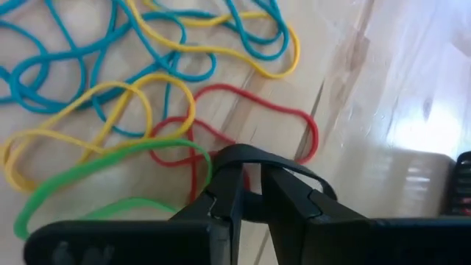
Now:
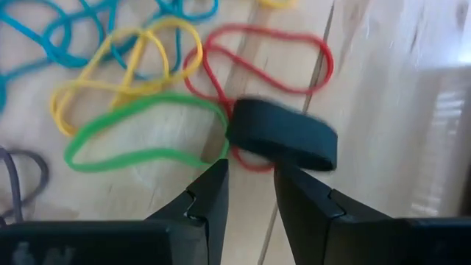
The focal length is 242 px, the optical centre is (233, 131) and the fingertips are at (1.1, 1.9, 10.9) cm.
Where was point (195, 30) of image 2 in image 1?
[188, 89]
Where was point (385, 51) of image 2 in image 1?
[364, 136]
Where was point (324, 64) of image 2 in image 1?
[309, 140]
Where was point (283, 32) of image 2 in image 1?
[275, 103]
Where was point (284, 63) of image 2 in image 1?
[273, 132]
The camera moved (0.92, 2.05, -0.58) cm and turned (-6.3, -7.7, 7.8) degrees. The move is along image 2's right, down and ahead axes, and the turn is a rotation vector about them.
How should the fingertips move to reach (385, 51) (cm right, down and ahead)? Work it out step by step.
Same point in image 1: (364, 136)
Lens distortion: small
Without the rotation = (364, 136) rotated by (6.3, 7.7, -7.8) degrees = (408, 87)
Shift in y = 87 - 51 = 36 px
Pixels from centre = 87 - 131 = -44 px
Depth = (focal length * move down - pixels from centre * move ahead) / shift = (242 * 2.05 - (-44) * (-0.58)) / 36 = (496.1 - 25.52) / 36 = 470.58 / 36 = 13.1 cm
Right of the camera ≈ 8.4 cm
Down from the camera ≈ -4.4 cm
From the fingertips = (right, down, depth) - fingertips = (8.4, -4.4, 13.1) - (1.1, 1.9, 10.9) = (7.3, -6.3, 2.2) cm
Between the fingers? no
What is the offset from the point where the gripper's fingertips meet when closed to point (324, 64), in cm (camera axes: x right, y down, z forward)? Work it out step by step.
Same point in image 1: (309, 140)
Lens distortion: small
Without the rotation = (309, 140) rotated by (6.3, 7.7, -7.8) degrees = (346, 100)
Shift in y = 100 - 64 = 36 px
Pixels from centre = 100 - 131 = -31 px
Depth = (focal length * move down - pixels from centre * move ahead) / shift = (242 * 2.05 - (-31) * (-0.58)) / 36 = (496.1 - 17.98) / 36 = 478.12 / 36 = 13.3 cm
Right of the camera = (x - centre x) * depth / focal length = (324 - 233) * 13.3 / 242 = 5.0 cm
Down from the camera = (y - centre y) * depth / focal length = (64 - 131) * 13.3 / 242 = -3.7 cm
From the fingertips = (right, down, depth) - fingertips = (5.0, -3.7, 13.3) - (1.1, 1.9, 10.9) = (3.9, -5.6, 2.4) cm
Between the fingers? no
